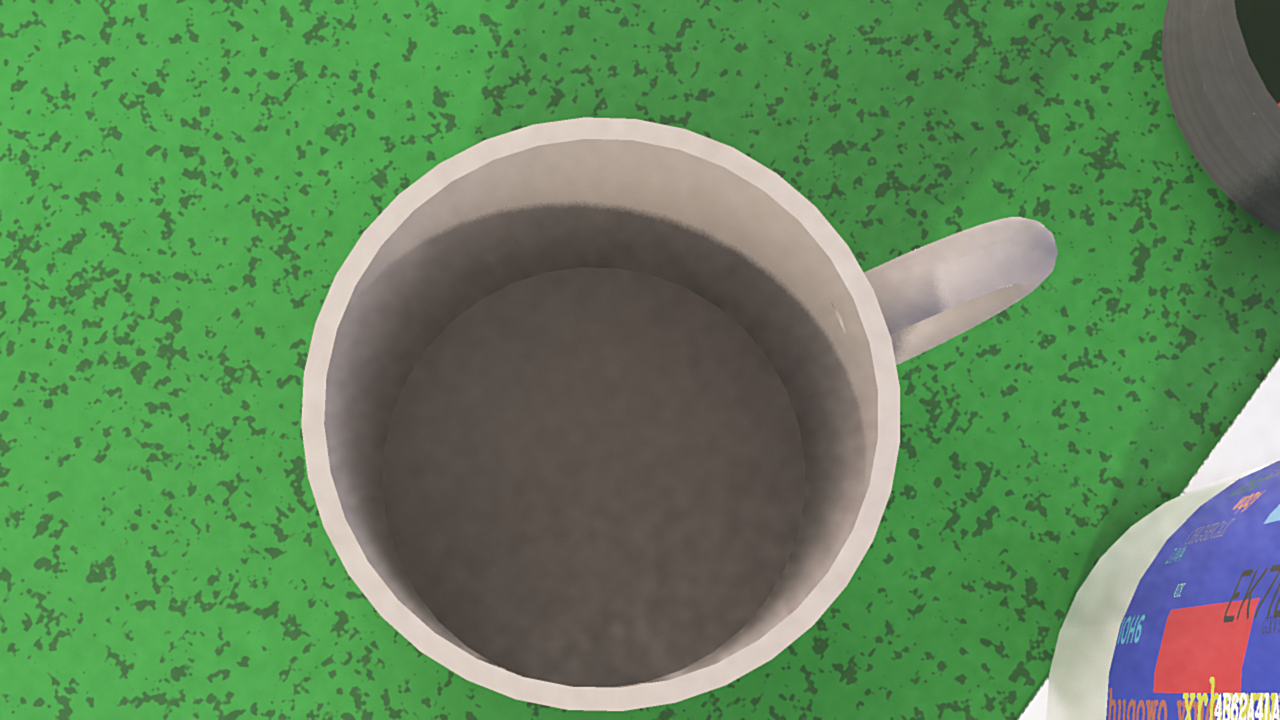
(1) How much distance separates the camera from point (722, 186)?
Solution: approximately 28.5 cm
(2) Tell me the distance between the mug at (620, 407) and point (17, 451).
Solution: approximately 10.6 cm
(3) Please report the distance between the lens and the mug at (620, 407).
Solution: approximately 35.5 cm
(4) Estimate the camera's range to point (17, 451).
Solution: approximately 35.4 cm
